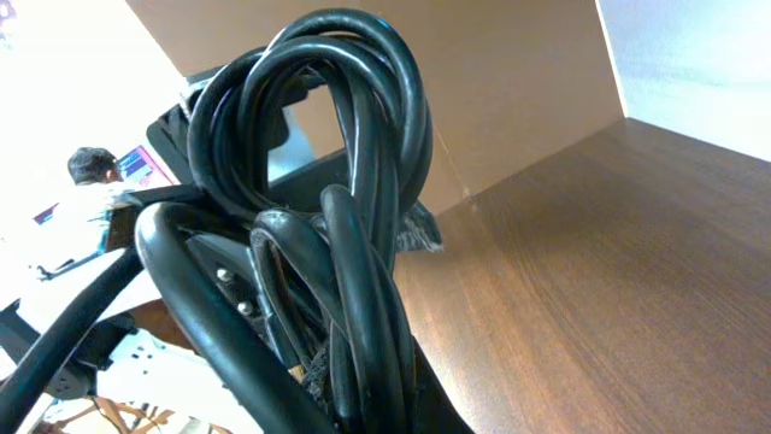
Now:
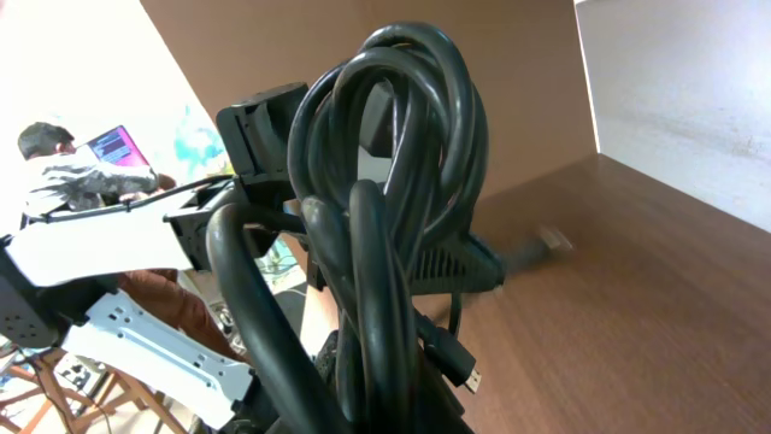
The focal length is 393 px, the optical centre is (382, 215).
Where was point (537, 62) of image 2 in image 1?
[551, 27]
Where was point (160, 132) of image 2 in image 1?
hidden
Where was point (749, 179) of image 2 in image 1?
out of view
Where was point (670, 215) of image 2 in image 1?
[714, 174]
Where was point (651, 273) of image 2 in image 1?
[700, 238]
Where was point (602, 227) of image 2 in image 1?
[640, 194]
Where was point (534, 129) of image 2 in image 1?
[554, 99]
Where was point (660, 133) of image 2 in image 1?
[695, 86]
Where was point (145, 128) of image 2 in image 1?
hidden
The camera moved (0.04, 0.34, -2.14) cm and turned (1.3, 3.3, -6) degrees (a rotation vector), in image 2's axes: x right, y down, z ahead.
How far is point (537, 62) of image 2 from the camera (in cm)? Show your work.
In image 1: (551, 27)
Lens distortion: small
With the camera's turn undone = (551, 27) rotated by (-1.3, -3.3, 6) degrees = (541, 59)
Disparity in x = 541 − 537 = 4 px, too small to triangulate
Estimated depth ≈ 88.9 cm
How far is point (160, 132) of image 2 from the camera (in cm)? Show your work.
In image 1: hidden, so can't triangulate
Estimated depth ≈ 278.8 cm
